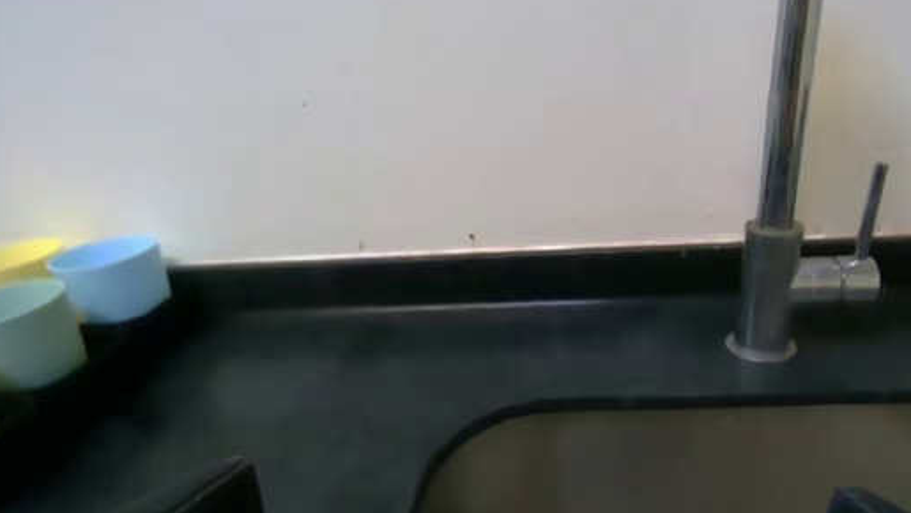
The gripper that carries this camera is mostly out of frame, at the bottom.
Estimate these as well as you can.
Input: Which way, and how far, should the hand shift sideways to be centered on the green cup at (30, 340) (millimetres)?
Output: It comes to 339 mm to the left.
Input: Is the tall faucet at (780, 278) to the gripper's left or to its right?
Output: That's right.
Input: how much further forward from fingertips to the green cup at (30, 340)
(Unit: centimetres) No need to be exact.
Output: 24 cm ahead.
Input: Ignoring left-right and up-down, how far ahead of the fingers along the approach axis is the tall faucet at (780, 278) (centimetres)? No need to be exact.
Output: Looks like 29 cm.
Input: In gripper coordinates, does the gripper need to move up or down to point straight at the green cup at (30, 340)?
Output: Go down.
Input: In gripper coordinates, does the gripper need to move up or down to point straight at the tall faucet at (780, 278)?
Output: It's down in the gripper's frame.
